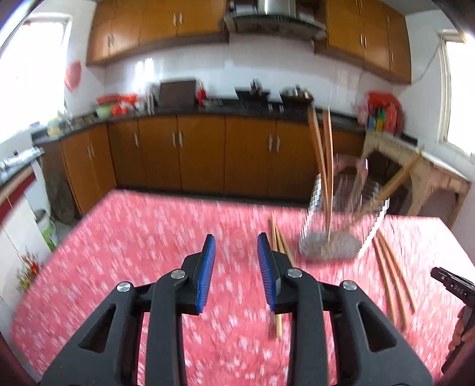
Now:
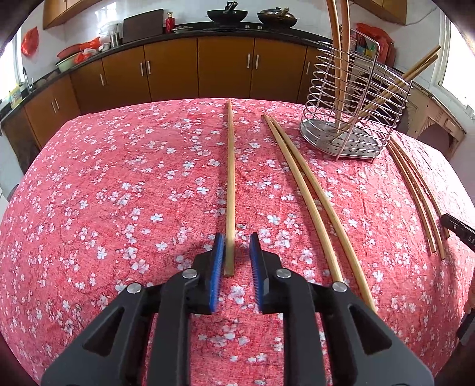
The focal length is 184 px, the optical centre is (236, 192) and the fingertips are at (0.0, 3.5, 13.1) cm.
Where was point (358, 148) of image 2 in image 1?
[342, 251]
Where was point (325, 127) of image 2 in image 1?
[317, 239]
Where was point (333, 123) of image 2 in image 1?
[324, 233]
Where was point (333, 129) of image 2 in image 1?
[323, 240]
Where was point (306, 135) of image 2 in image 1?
[302, 247]
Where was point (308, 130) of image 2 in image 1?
[304, 243]
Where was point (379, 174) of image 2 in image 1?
[356, 270]
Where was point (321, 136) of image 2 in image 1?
[313, 247]
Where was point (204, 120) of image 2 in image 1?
[231, 232]
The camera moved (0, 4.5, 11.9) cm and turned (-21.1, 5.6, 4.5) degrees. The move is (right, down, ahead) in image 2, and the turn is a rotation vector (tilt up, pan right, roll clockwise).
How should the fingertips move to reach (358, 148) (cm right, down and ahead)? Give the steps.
Match in image 1: (342, 251)
Lens distortion: too large to triangulate
Estimated depth ≈ 21.4 cm
Right of the camera ≈ 17.4 cm
Down from the camera ≈ -6.3 cm
From the fingertips = (right, down, depth) - fingertips = (17.4, -6.3, 21.4) - (0.0, 3.5, 13.1) = (17.4, -9.8, 8.3) cm
Between the fingers? no
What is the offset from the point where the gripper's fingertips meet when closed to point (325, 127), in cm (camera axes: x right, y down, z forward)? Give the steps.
Match in image 1: (317, 239)
Lens distortion: too large to triangulate
Estimated depth ≈ 23.9 cm
Right of the camera ≈ 13.2 cm
Down from the camera ≈ -9.8 cm
From the fingertips = (right, down, depth) - fingertips = (13.2, -9.8, 23.9) - (0.0, 3.5, 13.1) = (13.2, -13.3, 10.8) cm
Between the fingers? no
